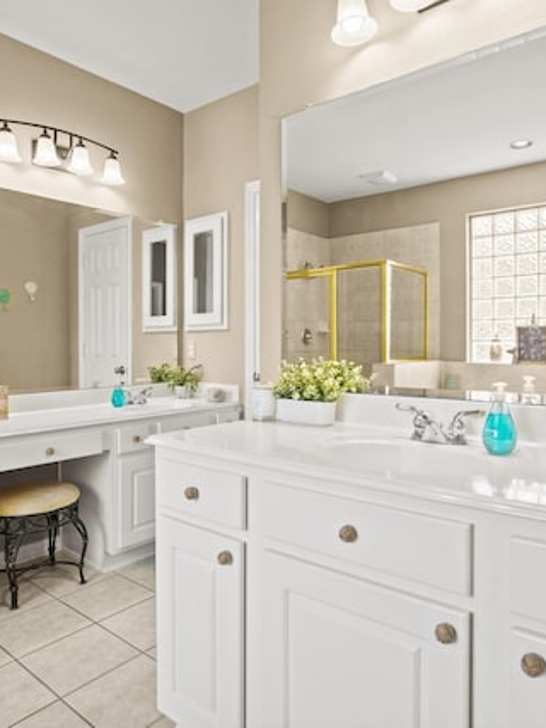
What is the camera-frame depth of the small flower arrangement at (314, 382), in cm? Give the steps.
Edge pixels: (277, 376), (368, 382)
Real size parallel to the image plane ≈ 34.2 cm
Size in pixels = √((368 − 277)² + (382 − 376)²) = 91 px
Focal length ≈ 510 px
Depth = focal length × real size ÷ size in pixels = 510 × 34.2 ÷ 91 = 191.7 cm
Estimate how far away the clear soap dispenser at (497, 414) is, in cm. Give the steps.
Edge pixels: (499, 382), (499, 456)
Real size parallel to the image plane ≈ 20.4 cm
Size in pixels = 456 − 382 = 74 px
Depth = focal length × real size ÷ size in pixels = 510 × 20.4 ÷ 74 = 140.6 cm
